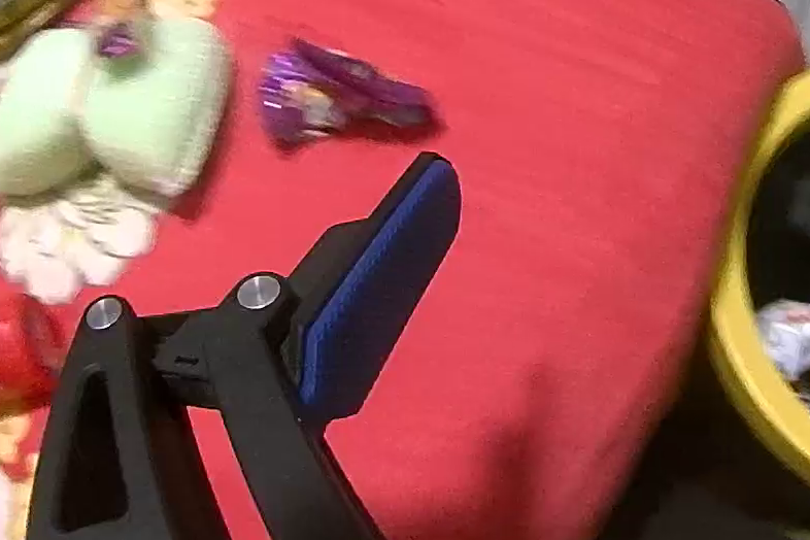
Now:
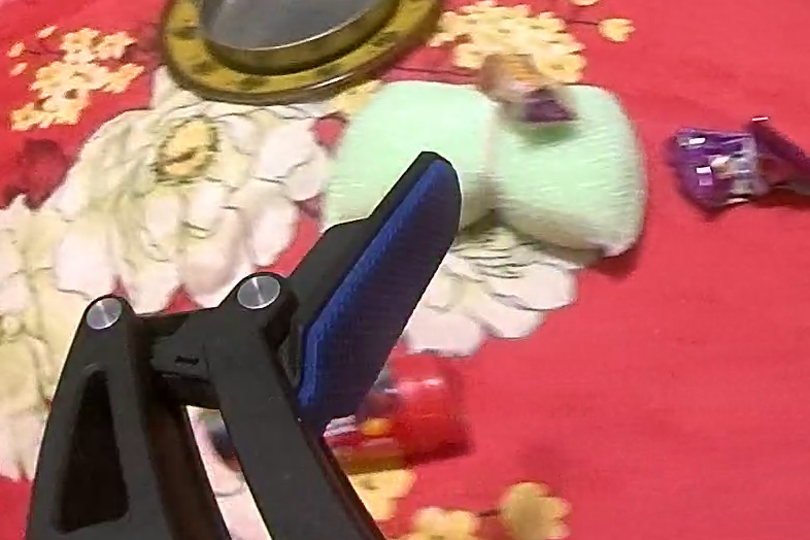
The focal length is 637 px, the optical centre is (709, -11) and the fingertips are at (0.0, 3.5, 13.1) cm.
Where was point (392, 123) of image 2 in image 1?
[23, 72]
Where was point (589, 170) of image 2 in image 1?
[157, 106]
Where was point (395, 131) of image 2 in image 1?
[23, 80]
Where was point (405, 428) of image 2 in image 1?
[1, 367]
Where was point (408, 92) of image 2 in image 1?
[42, 42]
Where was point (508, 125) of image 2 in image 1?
[96, 64]
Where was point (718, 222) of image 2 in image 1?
[295, 158]
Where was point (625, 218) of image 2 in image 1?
[183, 156]
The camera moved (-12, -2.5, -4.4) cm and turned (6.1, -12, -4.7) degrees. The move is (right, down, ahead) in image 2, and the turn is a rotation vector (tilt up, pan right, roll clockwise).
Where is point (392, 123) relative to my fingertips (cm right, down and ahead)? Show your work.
In image 1: (23, 72)
Lens distortion: too large to triangulate
Depth ≈ 23.8 cm
Right of the camera ≈ -13.3 cm
Down from the camera ≈ 5.6 cm
Offset = (right, down, depth) - fingertips = (-13.3, 5.6, 23.8) - (0.0, 3.5, 13.1) = (-13.3, 2.1, 10.7) cm
Between the fingers? no
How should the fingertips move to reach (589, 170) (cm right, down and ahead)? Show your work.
In image 1: (157, 106)
Lens distortion: too large to triangulate
Depth ≈ 23.7 cm
Right of the camera ≈ -4.6 cm
Down from the camera ≈ 7.0 cm
Offset = (right, down, depth) - fingertips = (-4.6, 7.0, 23.7) - (0.0, 3.5, 13.1) = (-4.6, 3.5, 10.6) cm
Between the fingers? no
